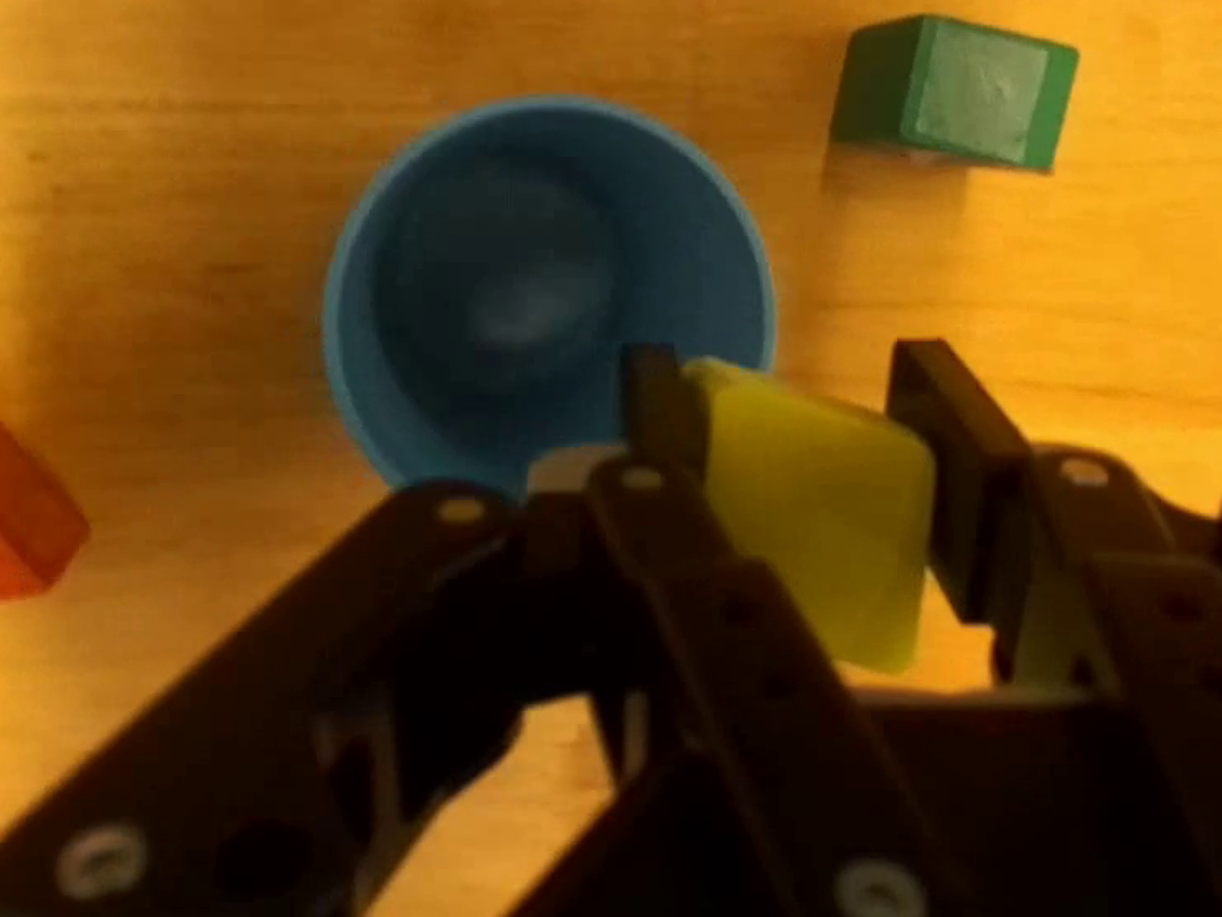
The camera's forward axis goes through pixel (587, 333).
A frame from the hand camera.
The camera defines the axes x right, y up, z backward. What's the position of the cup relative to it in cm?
-1.0, 2.4, -31.2
